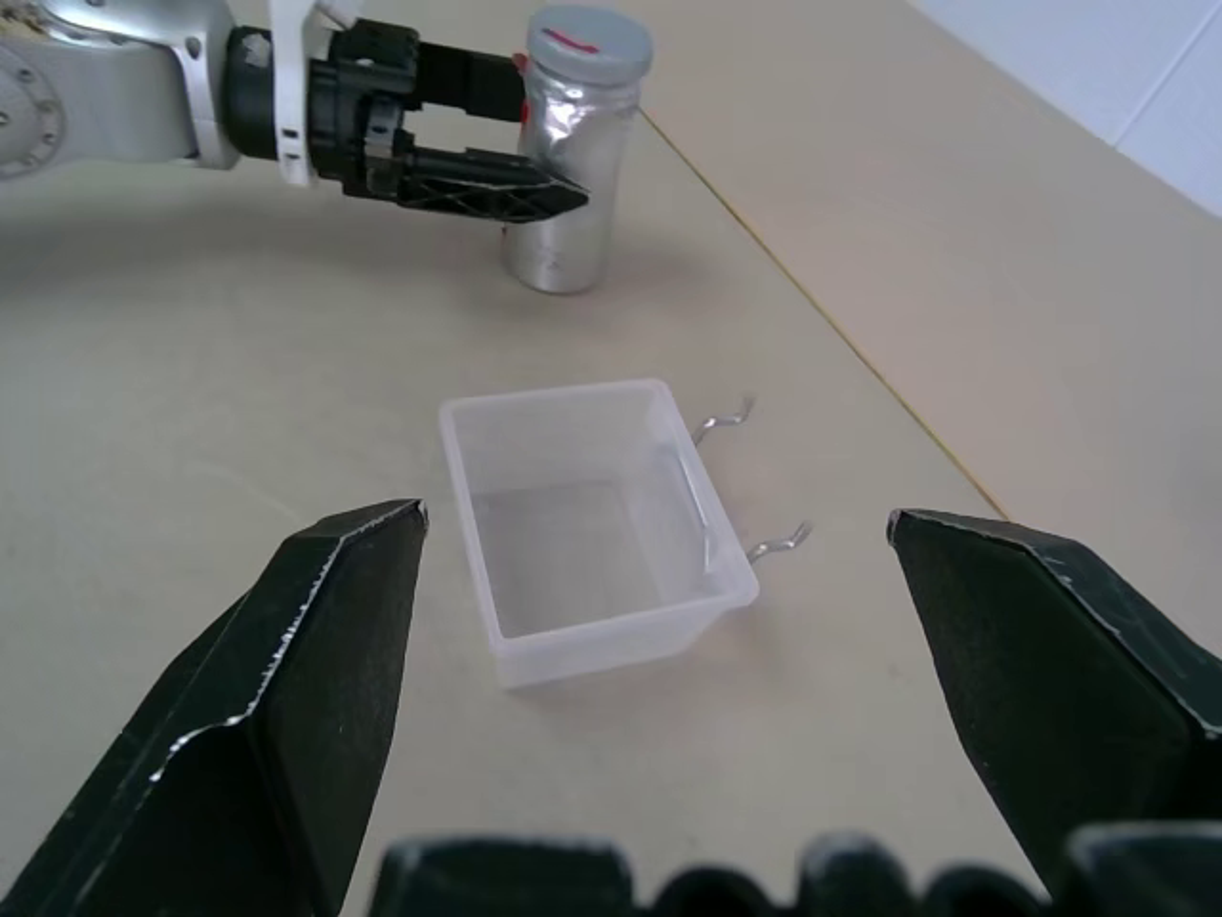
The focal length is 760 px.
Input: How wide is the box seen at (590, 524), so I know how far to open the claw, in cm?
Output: Something like 8.0 cm.
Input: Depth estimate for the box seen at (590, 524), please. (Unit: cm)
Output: Depth: 26.0 cm.
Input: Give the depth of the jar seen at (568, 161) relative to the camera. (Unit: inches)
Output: 12.0 in.
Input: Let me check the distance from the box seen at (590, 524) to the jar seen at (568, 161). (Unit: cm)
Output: 15.1 cm
